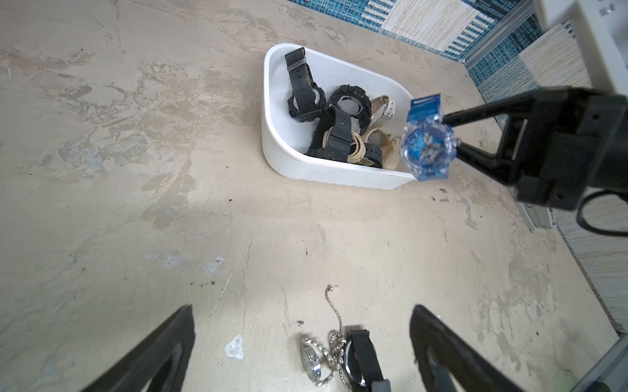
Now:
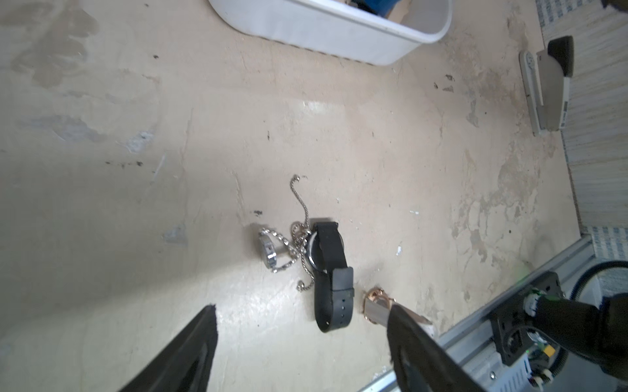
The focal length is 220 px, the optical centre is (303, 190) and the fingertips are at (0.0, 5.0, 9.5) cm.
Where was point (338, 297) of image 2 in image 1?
out of view
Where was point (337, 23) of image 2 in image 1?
[355, 173]
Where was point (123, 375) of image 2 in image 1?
out of view
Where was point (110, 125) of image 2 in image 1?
[196, 253]
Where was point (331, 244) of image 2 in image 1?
[366, 353]
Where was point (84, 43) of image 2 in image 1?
[187, 196]
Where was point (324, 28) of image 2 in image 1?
[346, 175]
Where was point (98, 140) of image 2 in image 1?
[187, 266]
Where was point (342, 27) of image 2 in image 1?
[359, 174]
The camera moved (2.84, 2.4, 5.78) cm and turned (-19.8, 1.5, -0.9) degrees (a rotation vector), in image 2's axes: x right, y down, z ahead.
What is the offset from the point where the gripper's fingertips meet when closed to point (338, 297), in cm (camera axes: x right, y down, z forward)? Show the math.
In image 1: out of view, so can't triangulate
Depth by eye ≈ 17.8 cm
Right of the camera ≈ 2.9 cm
Down from the camera ≈ 8.2 cm
From the fingertips = (right, down, depth) − fingertips = (2.9, 8.2, 17.8) − (0.0, 5.0, 9.5) = (2.9, 3.2, 8.3) cm
Between the fingers? no
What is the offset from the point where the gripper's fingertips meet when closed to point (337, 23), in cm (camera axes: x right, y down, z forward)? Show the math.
In image 1: (355, 173)
Lens distortion: small, but non-square pixels can throw off triangulation
Depth by eye ≈ 17.2 cm
Right of the camera ≈ 2.7 cm
Down from the camera ≈ -12.3 cm
From the fingertips = (right, down, depth) − fingertips = (2.7, -12.3, 17.2) − (0.0, 5.0, 9.5) = (2.7, -17.3, 7.7) cm
Between the fingers? no
